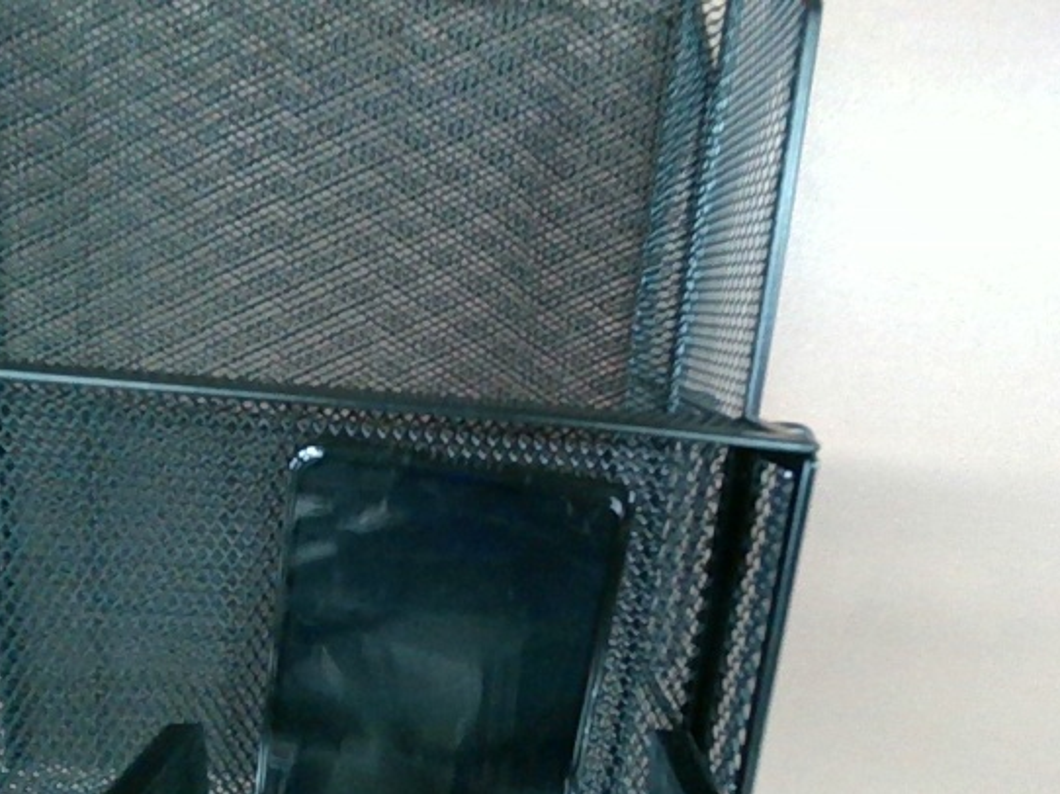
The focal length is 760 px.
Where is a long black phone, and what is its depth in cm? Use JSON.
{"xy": [429, 683], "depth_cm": 16.7}
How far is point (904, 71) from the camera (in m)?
0.27
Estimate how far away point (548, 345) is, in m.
0.29
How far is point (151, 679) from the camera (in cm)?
30.4
